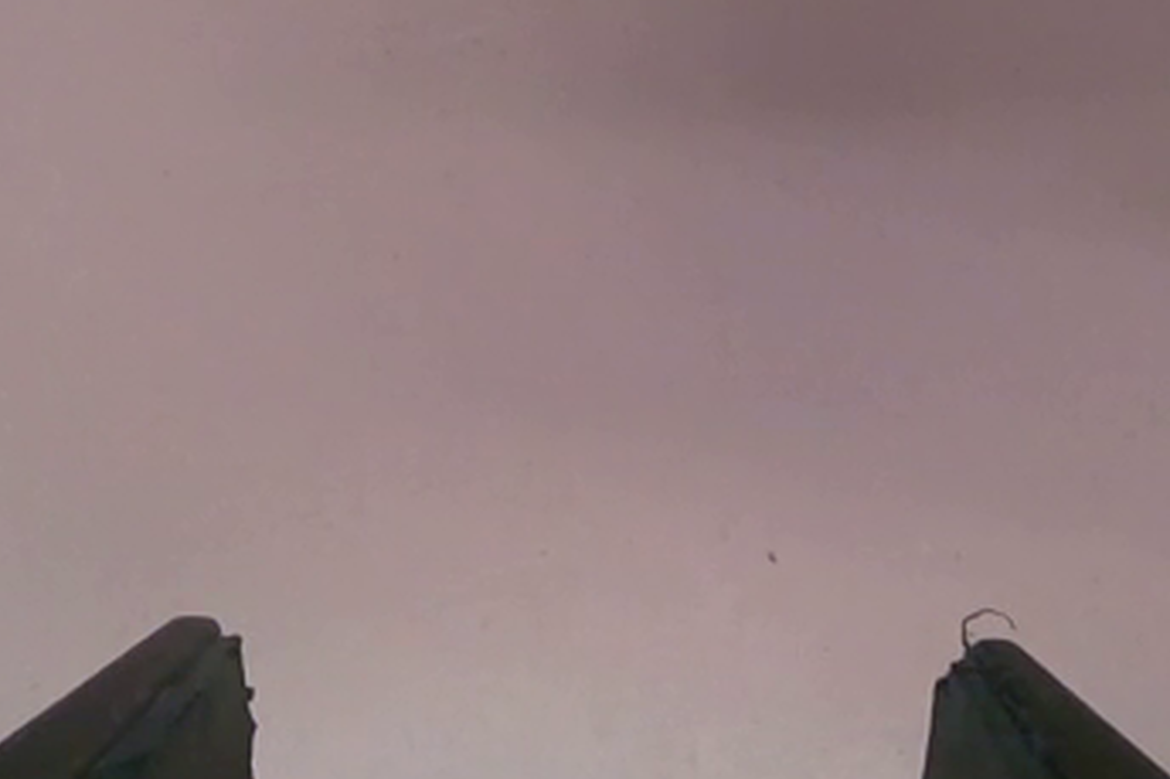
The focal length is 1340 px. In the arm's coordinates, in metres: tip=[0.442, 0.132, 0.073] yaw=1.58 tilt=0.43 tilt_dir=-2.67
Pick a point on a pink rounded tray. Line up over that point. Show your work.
Pink rounded tray: pixel (579, 83)
Going straight down, the gripper lands at: (707, 501)
Gap right in the image: about -0.015 m
Gap up in the image: about 0.047 m
Image right, in the arm's axes = (cos(yaw), sin(yaw)) = (cos(1.58), sin(1.58)) = (-0.009, 1.000)
Image up, in the arm's axes = (-sin(yaw), cos(yaw)) = (-1.000, -0.009)
Move = gap right * image right + gap up * image up = -0.015 * (-0.009, 1.000) + 0.047 * (-1.000, -0.009) = (-0.047, -0.015) m
New position = tip + move = (0.442, 0.132) + (-0.047, -0.015) = (0.395, 0.117) m
Length of the move = sqrt((-0.047)^2 + (-0.015)^2) = 0.049 m
Already lined up (within 0.02 m)? 0.049 >= 0.02, so no
